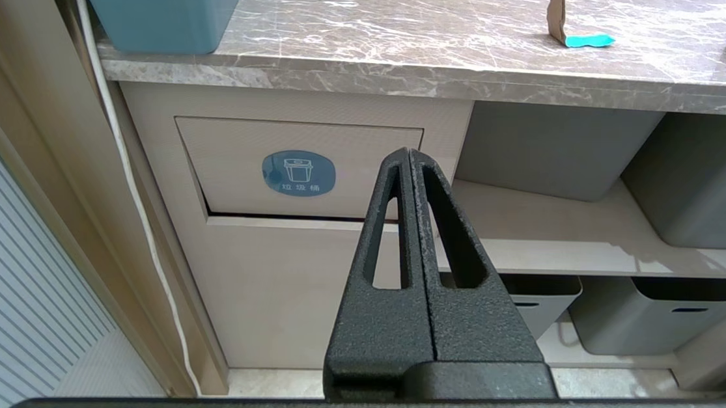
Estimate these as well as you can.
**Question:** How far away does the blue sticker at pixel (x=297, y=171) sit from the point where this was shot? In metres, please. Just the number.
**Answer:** 0.593

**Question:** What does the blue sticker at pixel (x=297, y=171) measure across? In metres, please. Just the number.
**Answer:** 0.103

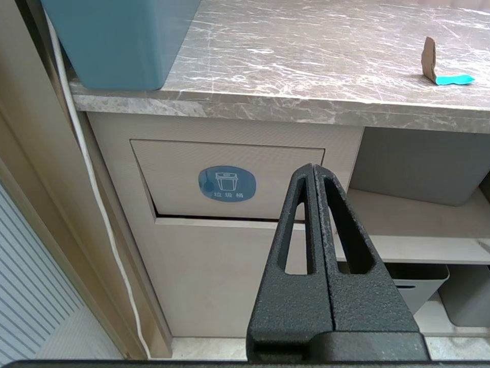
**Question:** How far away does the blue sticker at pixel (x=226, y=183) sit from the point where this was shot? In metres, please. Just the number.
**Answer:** 0.596

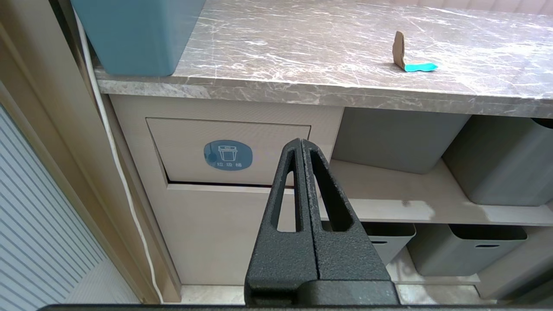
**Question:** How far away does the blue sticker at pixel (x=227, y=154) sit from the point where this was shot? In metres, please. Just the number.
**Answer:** 0.596

